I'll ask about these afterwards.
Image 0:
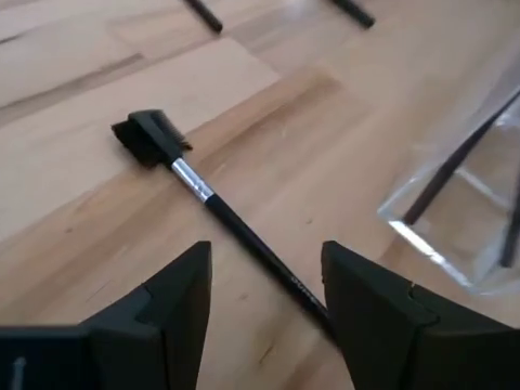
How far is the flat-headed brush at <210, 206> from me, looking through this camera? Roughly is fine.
~0.13 m
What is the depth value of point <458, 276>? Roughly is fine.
~0.15 m
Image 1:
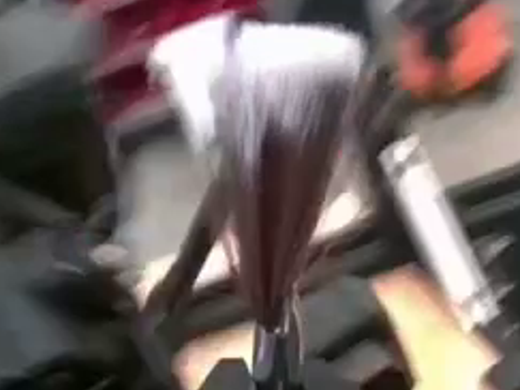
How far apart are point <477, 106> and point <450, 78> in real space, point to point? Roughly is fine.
~0.19 m
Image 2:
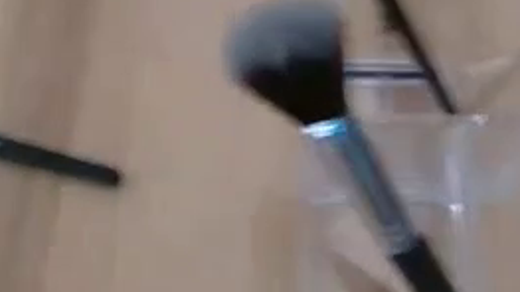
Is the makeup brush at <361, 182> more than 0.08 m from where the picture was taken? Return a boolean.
true
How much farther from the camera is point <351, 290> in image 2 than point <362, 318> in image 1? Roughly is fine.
0.03 m
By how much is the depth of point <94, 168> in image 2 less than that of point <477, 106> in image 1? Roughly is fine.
3.00 m
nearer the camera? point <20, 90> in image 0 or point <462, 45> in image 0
point <20, 90> in image 0
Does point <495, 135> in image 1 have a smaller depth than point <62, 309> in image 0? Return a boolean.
false
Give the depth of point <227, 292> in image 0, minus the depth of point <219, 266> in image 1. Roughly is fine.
-0.53 m
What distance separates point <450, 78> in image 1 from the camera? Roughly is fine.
~3.32 m
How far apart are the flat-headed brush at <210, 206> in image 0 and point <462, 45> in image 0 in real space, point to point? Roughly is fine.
~0.24 m
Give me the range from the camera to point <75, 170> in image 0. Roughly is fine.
~0.13 m
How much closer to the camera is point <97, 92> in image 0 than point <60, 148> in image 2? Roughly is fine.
0.08 m
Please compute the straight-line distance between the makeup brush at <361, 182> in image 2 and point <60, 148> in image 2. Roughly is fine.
~0.14 m
